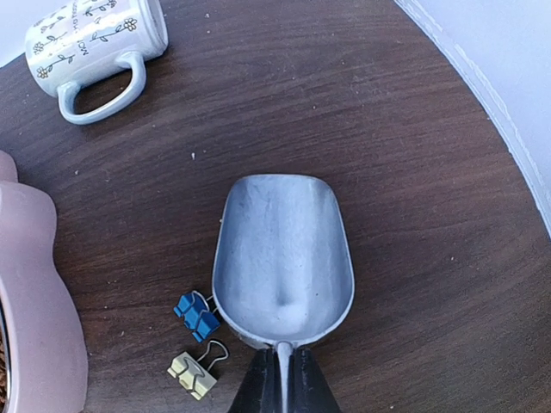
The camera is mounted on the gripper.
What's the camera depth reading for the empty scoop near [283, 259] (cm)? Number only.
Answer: 13.0
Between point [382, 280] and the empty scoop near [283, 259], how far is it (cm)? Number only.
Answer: 7.0
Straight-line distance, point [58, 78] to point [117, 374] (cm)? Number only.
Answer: 23.9
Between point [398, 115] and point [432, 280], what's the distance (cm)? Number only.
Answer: 12.4
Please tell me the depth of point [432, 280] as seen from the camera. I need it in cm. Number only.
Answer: 16.0
